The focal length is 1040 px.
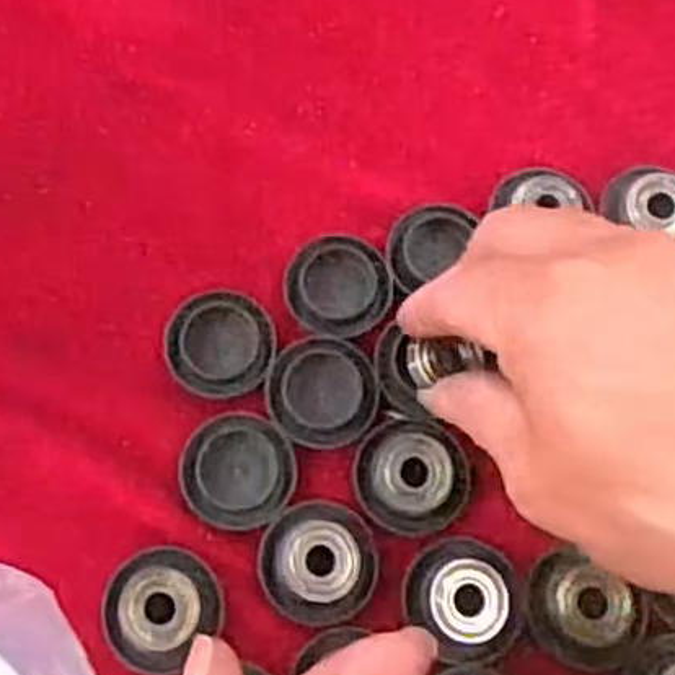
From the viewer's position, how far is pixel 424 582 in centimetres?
29.7

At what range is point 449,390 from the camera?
0.283 meters

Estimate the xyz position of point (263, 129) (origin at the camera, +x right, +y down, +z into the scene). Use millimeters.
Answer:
(-25, -70, 344)

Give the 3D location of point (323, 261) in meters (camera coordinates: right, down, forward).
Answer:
(-0.004, -0.024, 0.321)

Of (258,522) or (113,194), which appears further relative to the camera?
(113,194)

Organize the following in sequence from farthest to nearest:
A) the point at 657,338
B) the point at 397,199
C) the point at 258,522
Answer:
1. the point at 397,199
2. the point at 258,522
3. the point at 657,338

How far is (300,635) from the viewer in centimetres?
29.0

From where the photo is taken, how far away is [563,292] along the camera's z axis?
225 mm

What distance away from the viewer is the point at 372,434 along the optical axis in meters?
0.308

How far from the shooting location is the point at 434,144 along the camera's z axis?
34.4 cm

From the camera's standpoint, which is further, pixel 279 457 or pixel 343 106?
pixel 343 106

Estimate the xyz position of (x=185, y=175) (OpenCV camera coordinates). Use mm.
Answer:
(-51, -54, 339)

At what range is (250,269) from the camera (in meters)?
0.330

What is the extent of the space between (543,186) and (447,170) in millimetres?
33

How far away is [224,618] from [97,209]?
5.44 inches

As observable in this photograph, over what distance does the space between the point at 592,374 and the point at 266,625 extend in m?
0.122

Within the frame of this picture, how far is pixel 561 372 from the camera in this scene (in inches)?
8.87

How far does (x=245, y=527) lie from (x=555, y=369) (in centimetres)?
11.5

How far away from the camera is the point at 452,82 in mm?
351

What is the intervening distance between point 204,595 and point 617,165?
189mm

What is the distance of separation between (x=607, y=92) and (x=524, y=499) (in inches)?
6.56

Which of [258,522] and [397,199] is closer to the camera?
[258,522]

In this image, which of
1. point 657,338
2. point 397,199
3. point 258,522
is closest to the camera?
point 657,338
